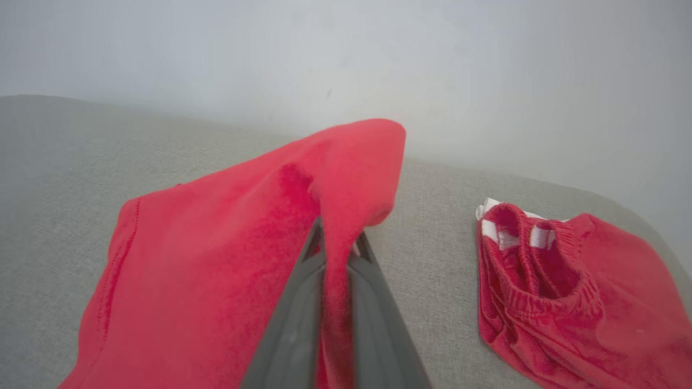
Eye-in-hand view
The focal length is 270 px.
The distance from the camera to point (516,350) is 14.8 cm.
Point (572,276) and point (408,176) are 13.1 cm apart.
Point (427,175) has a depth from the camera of 24.2 cm.
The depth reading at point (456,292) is 18.2 cm.
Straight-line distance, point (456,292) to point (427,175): 10.4 cm.
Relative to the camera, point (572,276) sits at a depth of 15.2 cm.
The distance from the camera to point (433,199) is 22.7 cm.
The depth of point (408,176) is 23.7 cm.
